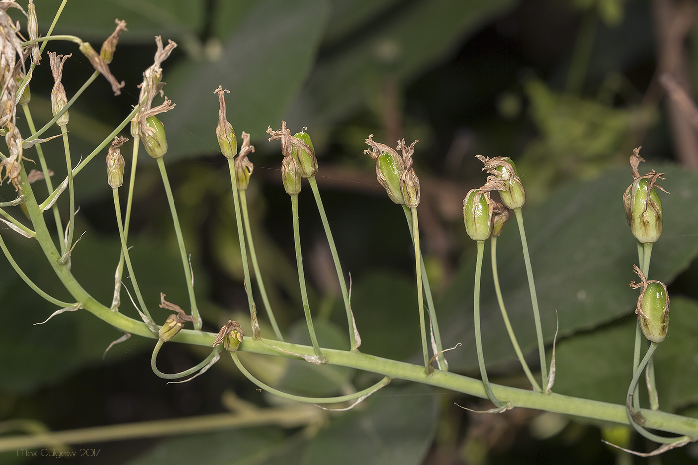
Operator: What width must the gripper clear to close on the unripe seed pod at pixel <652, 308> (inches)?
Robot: Looks like 0.2 inches.
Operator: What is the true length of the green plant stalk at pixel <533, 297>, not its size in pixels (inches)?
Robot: Around 1.1 inches long.
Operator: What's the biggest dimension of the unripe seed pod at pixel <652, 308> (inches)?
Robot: Around 0.5 inches long.
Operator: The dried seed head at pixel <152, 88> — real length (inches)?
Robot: Around 0.6 inches, longest side.
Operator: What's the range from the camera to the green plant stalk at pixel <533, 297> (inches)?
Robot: I'd estimate 5.7 inches.
